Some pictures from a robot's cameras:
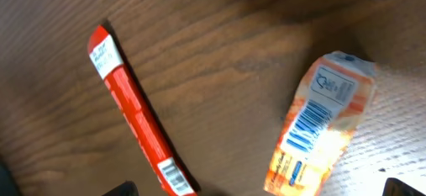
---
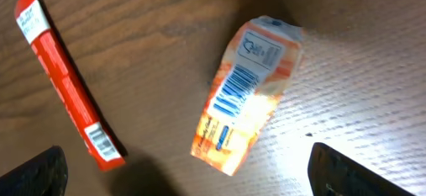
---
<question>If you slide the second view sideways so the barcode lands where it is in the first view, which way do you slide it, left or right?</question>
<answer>right</answer>
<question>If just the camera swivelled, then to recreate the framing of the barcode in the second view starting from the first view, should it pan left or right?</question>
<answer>right</answer>
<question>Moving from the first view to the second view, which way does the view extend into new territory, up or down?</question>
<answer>down</answer>
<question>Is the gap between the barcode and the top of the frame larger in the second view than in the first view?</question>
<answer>no</answer>
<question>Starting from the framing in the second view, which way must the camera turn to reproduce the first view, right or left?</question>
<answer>left</answer>
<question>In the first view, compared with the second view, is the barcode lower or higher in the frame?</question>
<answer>lower</answer>
